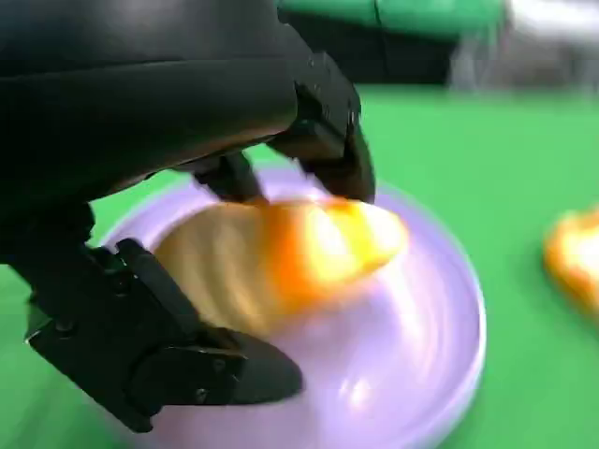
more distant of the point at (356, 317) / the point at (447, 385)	the point at (356, 317)
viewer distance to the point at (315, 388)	164 mm
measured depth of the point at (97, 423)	146 mm
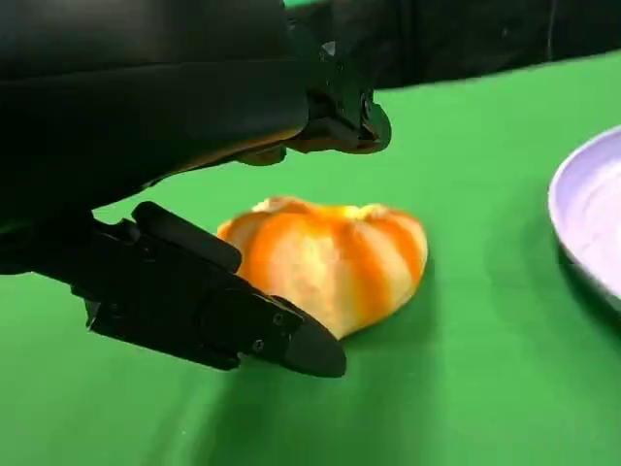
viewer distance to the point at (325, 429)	138 mm
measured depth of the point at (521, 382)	134 mm
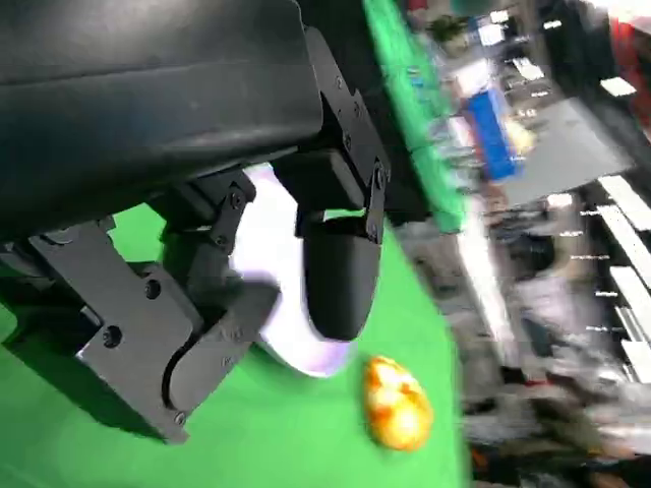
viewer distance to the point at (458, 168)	1043 mm
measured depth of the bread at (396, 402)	426 mm
